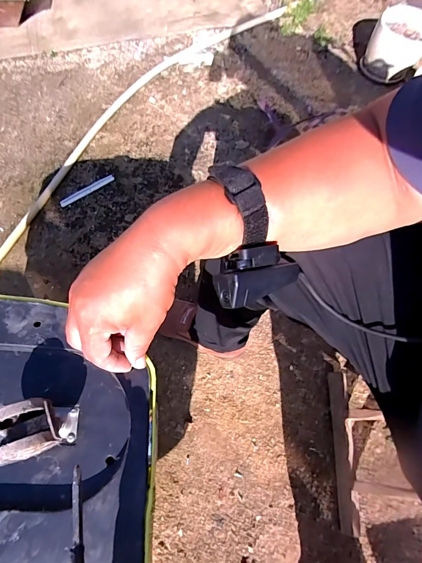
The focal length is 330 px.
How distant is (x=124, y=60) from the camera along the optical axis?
1182 millimetres

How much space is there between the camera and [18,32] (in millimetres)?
1163

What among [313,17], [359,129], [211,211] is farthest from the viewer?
[313,17]

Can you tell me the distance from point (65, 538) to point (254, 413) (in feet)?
1.769

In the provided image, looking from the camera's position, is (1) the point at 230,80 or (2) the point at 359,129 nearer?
(2) the point at 359,129

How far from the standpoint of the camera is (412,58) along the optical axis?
3.791ft

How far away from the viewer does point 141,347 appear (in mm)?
281

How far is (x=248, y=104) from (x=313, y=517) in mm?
1136

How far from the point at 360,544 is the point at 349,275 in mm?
610

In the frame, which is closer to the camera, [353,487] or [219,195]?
[219,195]

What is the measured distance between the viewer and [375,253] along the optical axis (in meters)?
0.350

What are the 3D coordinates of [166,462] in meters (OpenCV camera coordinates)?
(-0.097, 0.390, 0.635)

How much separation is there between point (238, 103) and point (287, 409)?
3.063ft

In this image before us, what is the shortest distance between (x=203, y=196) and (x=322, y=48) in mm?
1295

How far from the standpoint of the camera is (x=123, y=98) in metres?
1.093

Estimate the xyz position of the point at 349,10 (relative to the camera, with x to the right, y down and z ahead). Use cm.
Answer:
(44.1, -90.0, 136.7)

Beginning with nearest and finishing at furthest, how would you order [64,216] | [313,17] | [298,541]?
[298,541] → [64,216] → [313,17]

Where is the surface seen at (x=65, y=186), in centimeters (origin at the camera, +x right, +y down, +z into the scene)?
(-42.6, -26.1, 92.0)

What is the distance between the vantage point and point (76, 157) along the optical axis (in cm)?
95.9

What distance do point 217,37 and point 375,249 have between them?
1.222m

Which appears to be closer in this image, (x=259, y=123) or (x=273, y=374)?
(x=273, y=374)

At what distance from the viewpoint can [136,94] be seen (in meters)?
1.139

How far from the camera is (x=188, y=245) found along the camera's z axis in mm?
254
